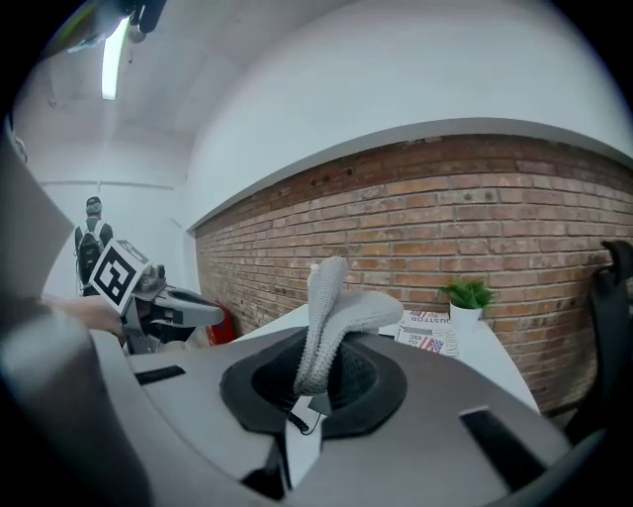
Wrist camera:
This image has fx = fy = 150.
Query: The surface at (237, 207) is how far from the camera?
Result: 114.5 centimeters
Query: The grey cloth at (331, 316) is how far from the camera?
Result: 9.1 centimeters
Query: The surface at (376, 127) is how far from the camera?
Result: 40.2 centimeters
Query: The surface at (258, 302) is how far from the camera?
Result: 105.2 centimeters
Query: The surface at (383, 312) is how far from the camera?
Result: 9.6 centimeters
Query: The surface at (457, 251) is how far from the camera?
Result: 41.1 centimeters
